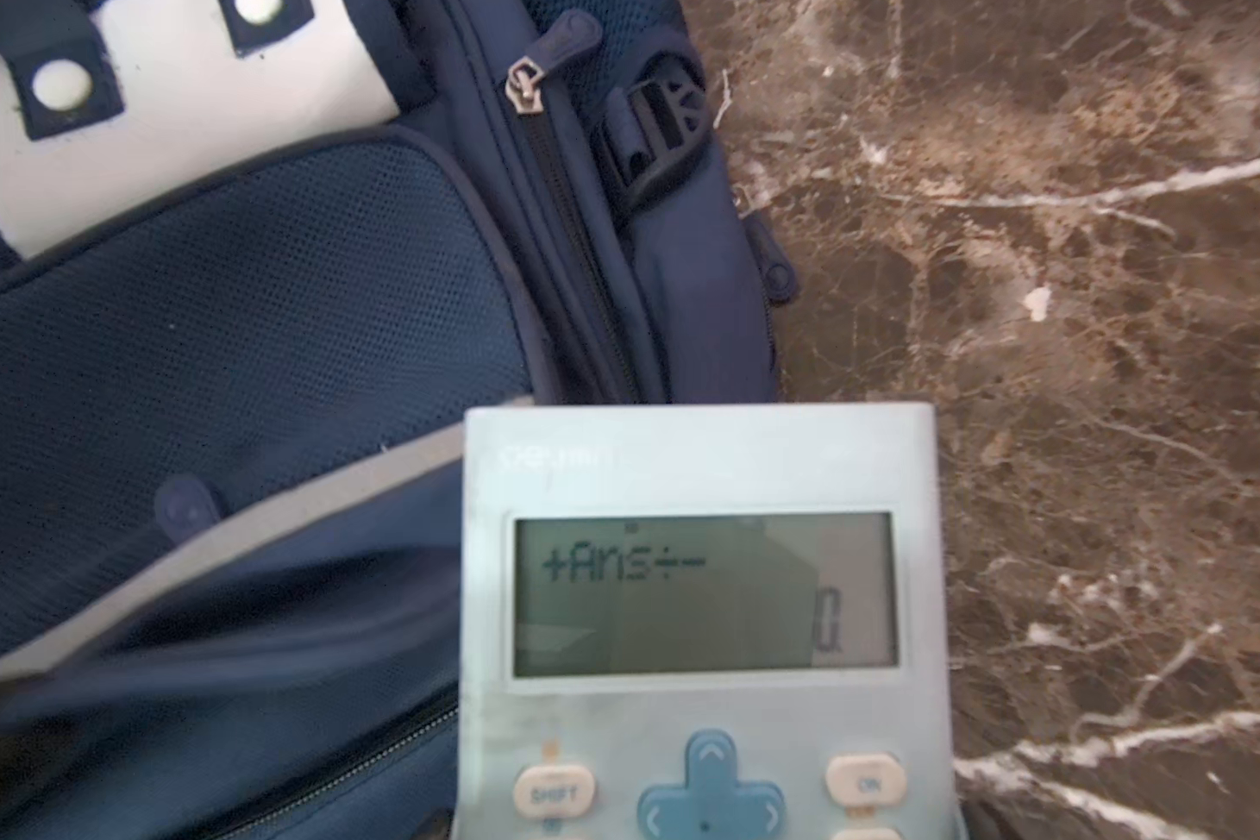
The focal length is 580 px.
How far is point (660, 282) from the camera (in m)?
0.17
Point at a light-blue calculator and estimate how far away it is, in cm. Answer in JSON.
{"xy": [709, 813], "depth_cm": 8.5}
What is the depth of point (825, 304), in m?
0.21
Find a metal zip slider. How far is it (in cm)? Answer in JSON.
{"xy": [571, 37], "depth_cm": 18.3}
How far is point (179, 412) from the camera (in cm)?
14.8
